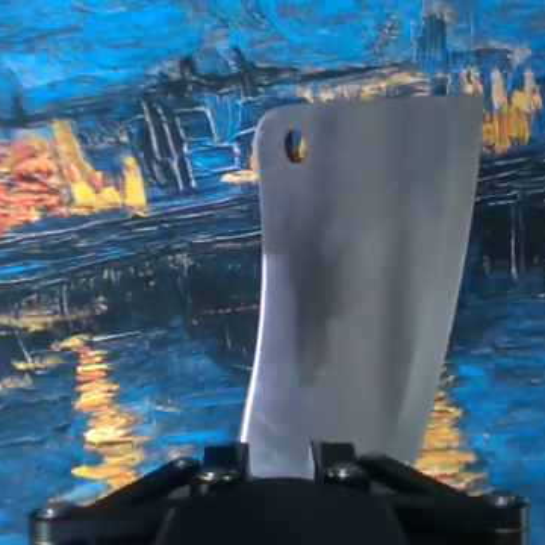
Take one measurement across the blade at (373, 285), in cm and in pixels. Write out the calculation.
Real size ≈ 8.1 cm
Opposite edges: (262, 280), (457, 290)
Size in the image = √((457 − 262)² + (290 − 280)²) = 195 px
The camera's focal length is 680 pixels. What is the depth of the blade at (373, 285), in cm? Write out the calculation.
Distance = focal length × real size ÷ size in the image = 680 × 8.1 ÷ 195 = 28.2 cm
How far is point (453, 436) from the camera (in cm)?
31.1
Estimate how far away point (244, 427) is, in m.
0.301
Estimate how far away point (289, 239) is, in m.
0.269
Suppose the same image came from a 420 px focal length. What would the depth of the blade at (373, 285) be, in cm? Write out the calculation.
Distance = focal length × real size ÷ size in the image = 420 × 8.1 ÷ 195 = 17.4 cm
